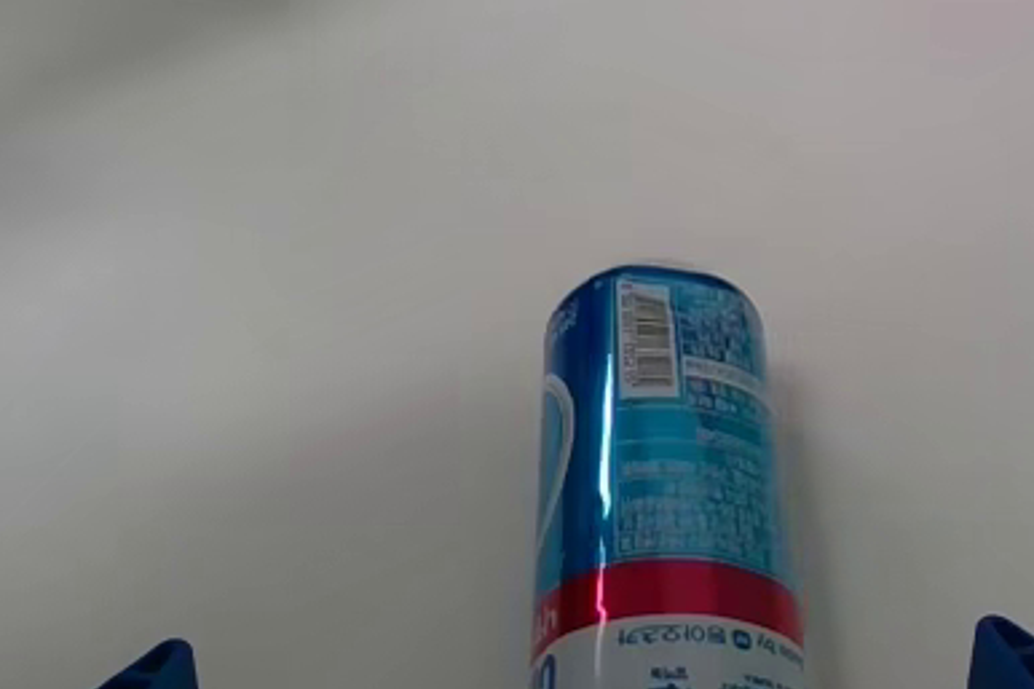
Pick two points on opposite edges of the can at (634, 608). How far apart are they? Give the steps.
Actual size ≈ 4.9 cm
Endpoints: (538, 613), (800, 600)
Size in pixels = √((800 - 538)² + (613 - 600)²) = 262 px
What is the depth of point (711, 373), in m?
0.220
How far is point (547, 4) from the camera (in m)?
0.410
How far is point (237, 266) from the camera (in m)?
0.334
